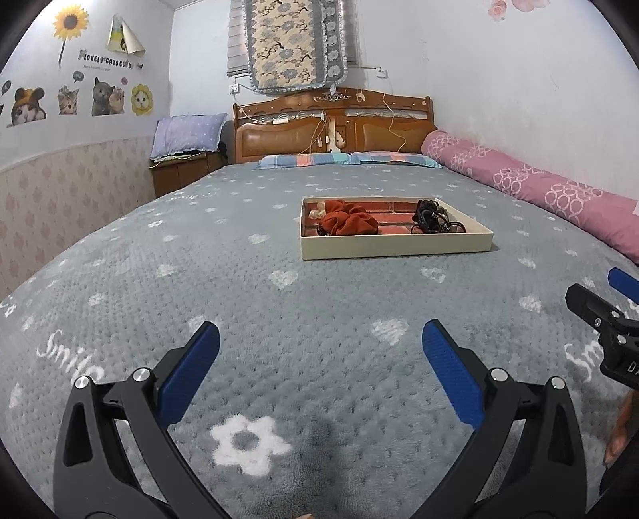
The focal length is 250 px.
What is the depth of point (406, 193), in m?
0.773
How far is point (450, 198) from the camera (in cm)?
69.9
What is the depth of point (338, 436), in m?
0.124
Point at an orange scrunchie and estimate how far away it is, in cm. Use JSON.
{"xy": [344, 218], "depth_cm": 35.0}
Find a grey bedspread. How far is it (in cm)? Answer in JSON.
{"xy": [320, 409], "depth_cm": 14.3}
